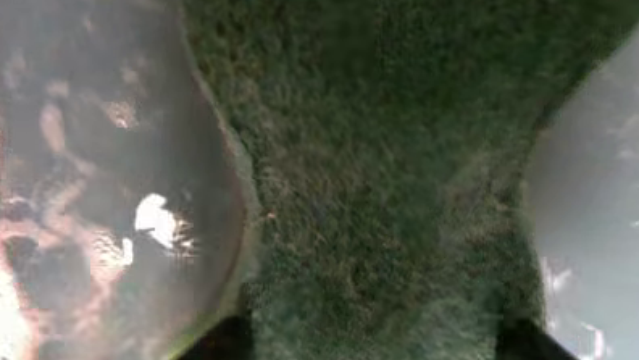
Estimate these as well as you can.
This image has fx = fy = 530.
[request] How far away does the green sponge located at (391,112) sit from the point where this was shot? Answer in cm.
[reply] 8.6 cm
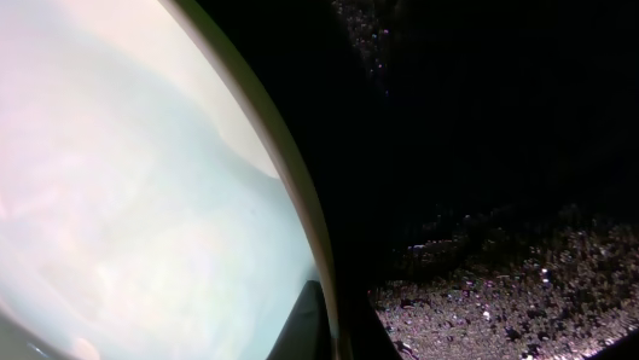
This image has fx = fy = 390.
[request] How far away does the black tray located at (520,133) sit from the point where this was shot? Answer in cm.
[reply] 6.9 cm
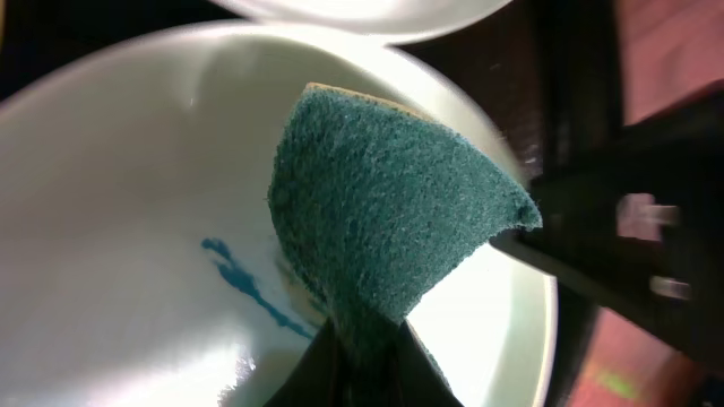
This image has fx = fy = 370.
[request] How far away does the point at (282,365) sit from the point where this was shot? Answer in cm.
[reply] 11.9 cm
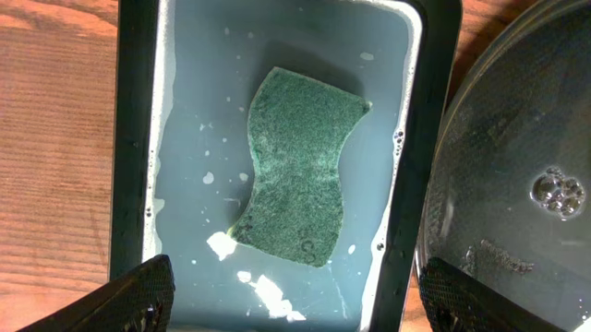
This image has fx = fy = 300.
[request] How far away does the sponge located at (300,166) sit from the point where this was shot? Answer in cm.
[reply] 19.1 cm
